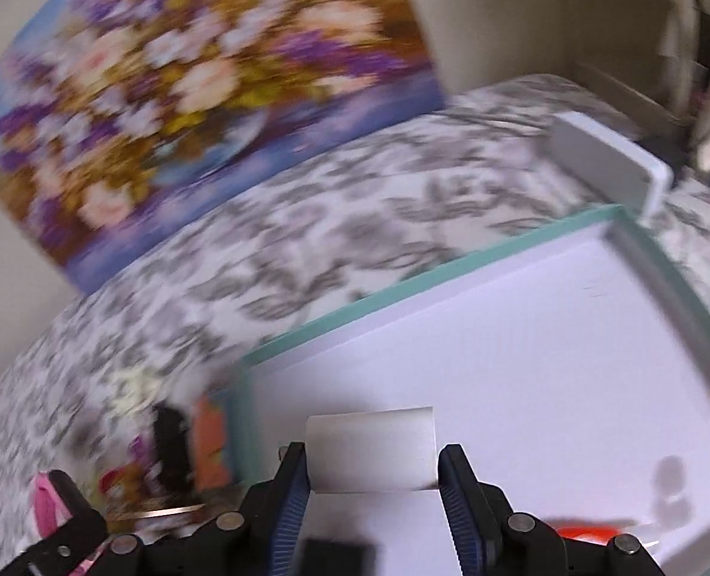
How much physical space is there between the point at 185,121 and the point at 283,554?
1.422 ft

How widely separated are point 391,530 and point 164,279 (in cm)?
36.2

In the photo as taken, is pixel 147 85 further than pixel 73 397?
No

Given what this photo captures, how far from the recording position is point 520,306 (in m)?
0.220

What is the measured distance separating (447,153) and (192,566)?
0.369 m

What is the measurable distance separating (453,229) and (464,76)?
0.985 ft

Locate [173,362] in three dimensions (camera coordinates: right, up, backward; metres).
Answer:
(-0.169, -0.063, -0.306)

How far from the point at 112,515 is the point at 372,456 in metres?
0.215

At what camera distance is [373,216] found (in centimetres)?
31.9

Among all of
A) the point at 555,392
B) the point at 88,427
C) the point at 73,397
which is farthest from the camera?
the point at 73,397

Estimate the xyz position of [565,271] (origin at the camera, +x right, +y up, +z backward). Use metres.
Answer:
(0.143, 0.017, -0.223)

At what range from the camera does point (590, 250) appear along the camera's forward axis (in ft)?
0.742

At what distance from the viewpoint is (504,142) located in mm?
328

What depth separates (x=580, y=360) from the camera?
18.5cm

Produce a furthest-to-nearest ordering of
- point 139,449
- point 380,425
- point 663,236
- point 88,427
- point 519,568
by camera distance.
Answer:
point 88,427
point 139,449
point 663,236
point 380,425
point 519,568

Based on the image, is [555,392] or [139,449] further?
[139,449]

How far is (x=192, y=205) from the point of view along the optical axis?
43.4cm

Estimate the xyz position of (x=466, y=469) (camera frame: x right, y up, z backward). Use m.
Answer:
(0.031, -0.049, -0.088)

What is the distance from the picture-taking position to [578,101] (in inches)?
13.75

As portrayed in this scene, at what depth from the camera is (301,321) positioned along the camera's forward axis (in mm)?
278

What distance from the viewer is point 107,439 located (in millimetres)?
286

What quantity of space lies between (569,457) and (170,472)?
0.842 ft

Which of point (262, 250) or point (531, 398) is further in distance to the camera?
point (262, 250)
